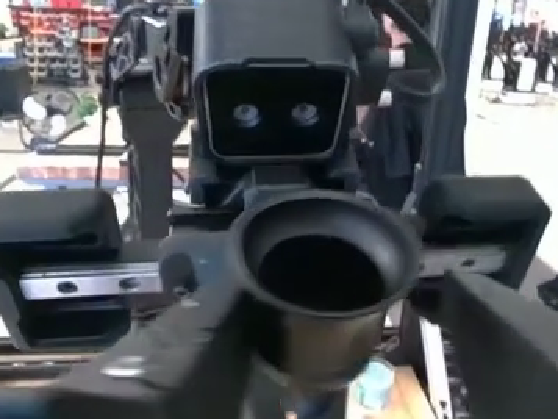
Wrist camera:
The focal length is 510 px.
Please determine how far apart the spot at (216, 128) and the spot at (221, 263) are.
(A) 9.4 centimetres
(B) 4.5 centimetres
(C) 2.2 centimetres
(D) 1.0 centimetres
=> B
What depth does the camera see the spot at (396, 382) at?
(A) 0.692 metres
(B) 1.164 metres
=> A
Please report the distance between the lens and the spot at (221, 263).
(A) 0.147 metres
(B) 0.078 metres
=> A
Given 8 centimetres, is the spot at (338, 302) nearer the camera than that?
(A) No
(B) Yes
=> A
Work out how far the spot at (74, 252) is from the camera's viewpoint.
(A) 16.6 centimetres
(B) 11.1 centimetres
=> A
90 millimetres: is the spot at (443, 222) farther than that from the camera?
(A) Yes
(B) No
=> A
